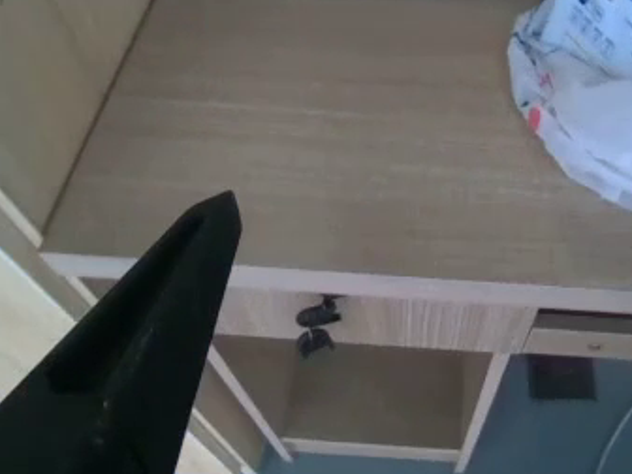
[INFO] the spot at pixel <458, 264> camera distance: 0.373 meters
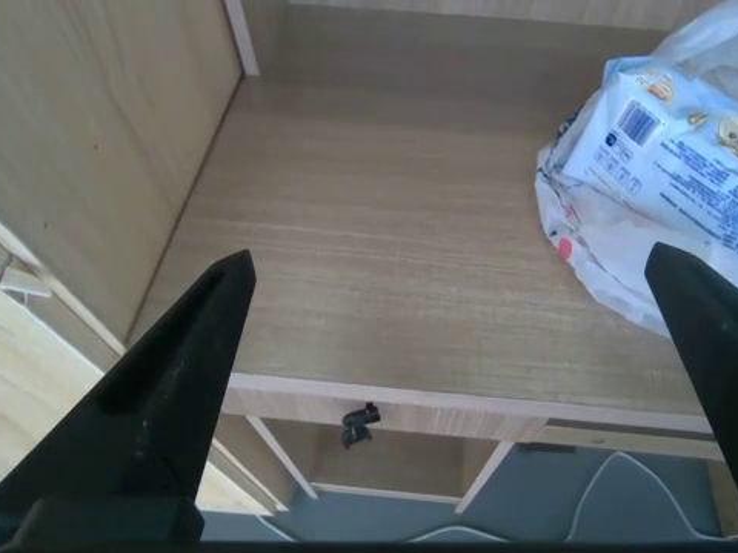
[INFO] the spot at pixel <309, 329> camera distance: 0.366 meters
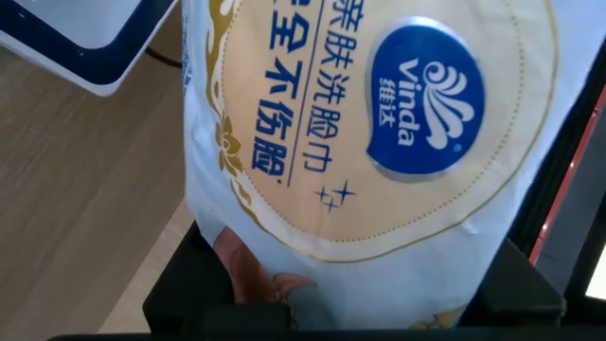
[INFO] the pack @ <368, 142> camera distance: 0.055 meters
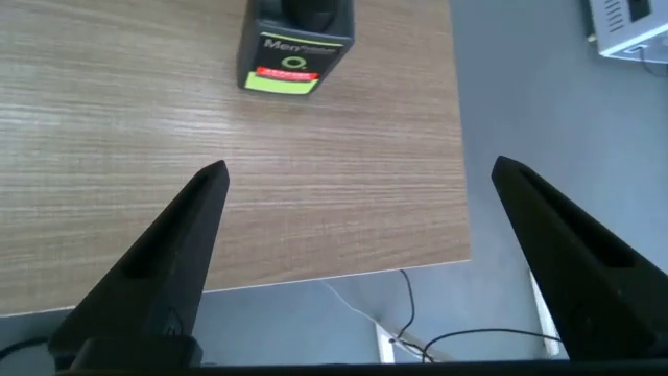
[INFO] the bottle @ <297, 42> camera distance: 0.198 meters
